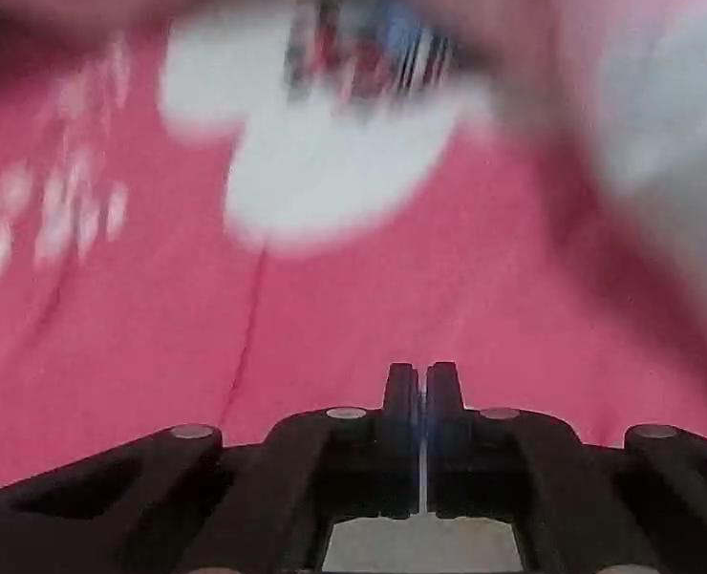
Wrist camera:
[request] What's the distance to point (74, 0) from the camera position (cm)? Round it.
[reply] 30
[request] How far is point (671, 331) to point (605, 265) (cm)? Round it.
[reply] 3
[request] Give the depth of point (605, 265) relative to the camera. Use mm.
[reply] 223
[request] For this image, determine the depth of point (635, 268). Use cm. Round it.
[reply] 22
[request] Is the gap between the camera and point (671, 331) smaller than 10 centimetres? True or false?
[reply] False
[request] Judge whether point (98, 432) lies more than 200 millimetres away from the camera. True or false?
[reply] True
